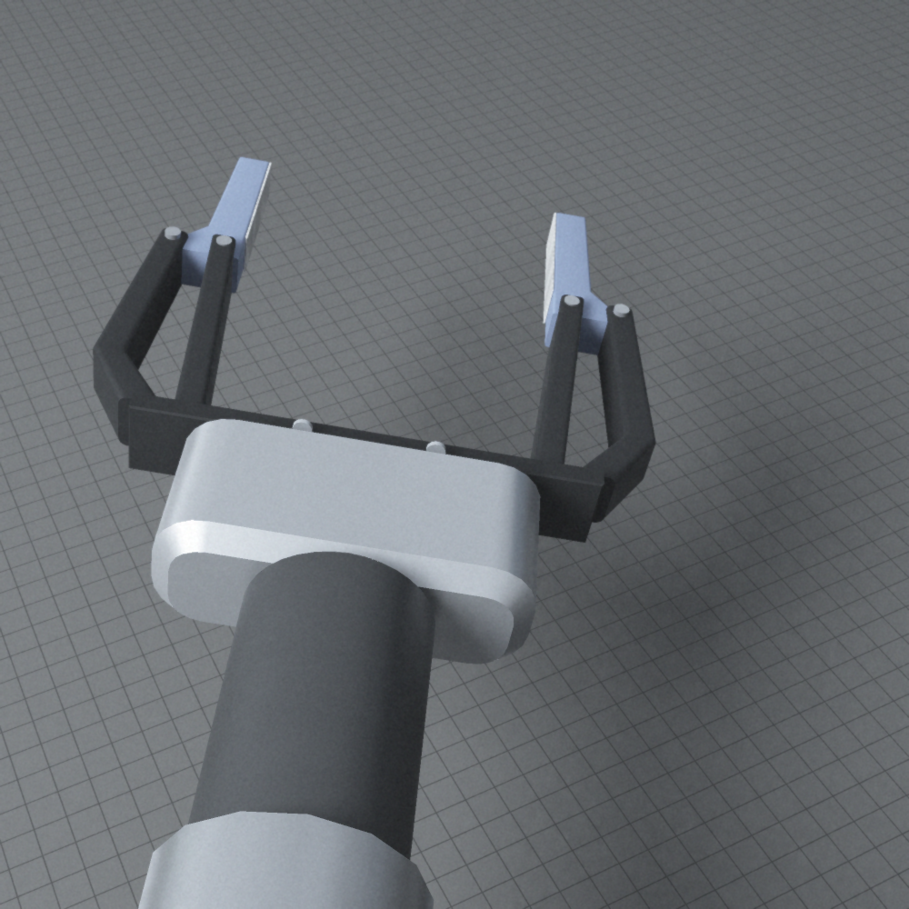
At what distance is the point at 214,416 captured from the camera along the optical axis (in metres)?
0.358

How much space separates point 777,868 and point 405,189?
1.205 feet

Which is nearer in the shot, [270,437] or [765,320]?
[270,437]

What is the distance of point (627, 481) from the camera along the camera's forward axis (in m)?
0.379

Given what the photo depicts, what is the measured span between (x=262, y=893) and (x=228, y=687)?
0.060 metres

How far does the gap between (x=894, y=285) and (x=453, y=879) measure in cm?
33.0

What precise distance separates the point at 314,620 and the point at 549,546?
0.631 ft

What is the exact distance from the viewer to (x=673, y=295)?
1.930 feet

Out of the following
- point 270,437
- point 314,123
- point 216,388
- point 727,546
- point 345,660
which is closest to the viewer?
point 345,660

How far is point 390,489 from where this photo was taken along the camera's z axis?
0.340 meters

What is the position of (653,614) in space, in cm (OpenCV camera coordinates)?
(6.4, 5.2, 46.0)

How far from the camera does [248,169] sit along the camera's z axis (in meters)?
0.450

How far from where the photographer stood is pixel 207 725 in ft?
1.408

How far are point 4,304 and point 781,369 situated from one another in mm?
316

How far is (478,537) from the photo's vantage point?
0.333 m

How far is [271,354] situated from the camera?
56.2 cm

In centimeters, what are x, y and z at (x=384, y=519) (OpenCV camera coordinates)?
(-1.6, 1.5, 33.2)

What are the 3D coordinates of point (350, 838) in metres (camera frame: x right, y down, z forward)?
(-0.019, 0.070, 0.260)

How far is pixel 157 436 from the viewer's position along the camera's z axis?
362mm

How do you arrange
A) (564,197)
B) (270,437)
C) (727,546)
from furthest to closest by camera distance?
(564,197)
(727,546)
(270,437)

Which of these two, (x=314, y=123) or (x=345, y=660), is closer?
(x=345, y=660)

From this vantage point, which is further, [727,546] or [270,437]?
[727,546]
